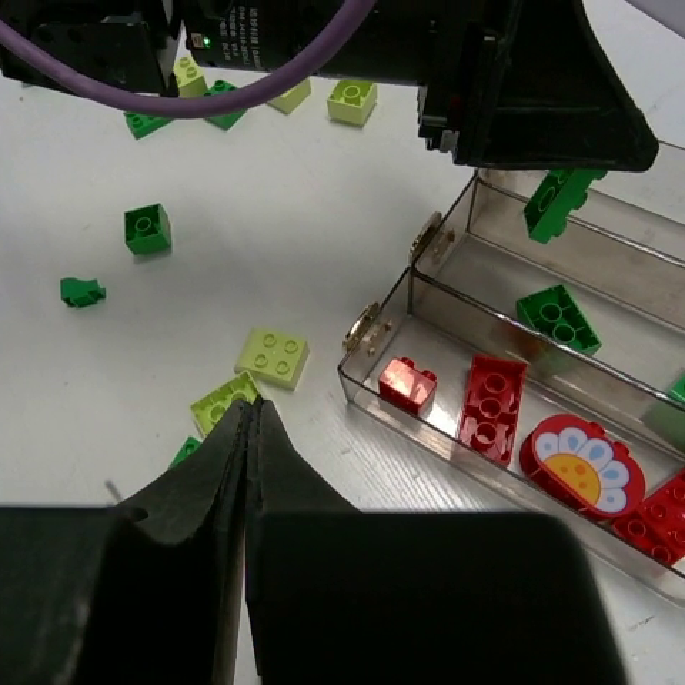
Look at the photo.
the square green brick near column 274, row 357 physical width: 0.044 meters
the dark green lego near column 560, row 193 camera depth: 0.269 meters
